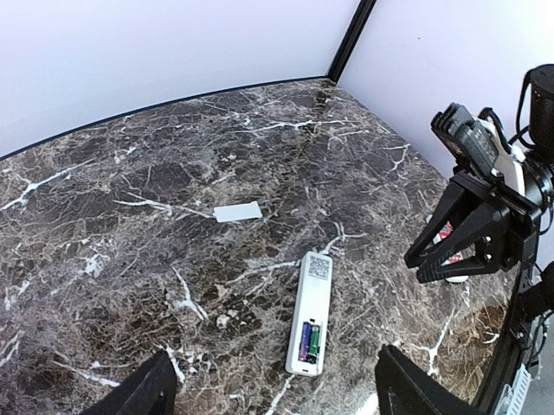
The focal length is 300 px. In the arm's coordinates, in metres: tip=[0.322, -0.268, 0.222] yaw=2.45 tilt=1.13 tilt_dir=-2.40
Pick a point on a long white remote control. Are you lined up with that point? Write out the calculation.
Long white remote control: at (308, 333)
Going straight down, the gripper lands at: (214, 395)
Offset right in the image ≈ 0.095 m
Offset up in the image ≈ 0.069 m
Image right, in the arm's axes = (cos(yaw), sin(yaw)) = (cos(2.45), sin(2.45)) = (-0.770, 0.638)
Image up, in the arm's axes = (-sin(yaw), cos(yaw)) = (-0.638, -0.770)
Move = offset right × image right + offset up × image up = 0.095 × (-0.770, 0.638) + 0.069 × (-0.638, -0.770) = (-0.117, 0.007) m
Target = tip + move = (0.322, -0.268) + (-0.117, 0.007) = (0.205, -0.261) m
Length of the move = √((-0.117)² + 0.007²) = 0.117 m
Lined up (within 0.02 m)? 0.117 ≥ 0.02, so no
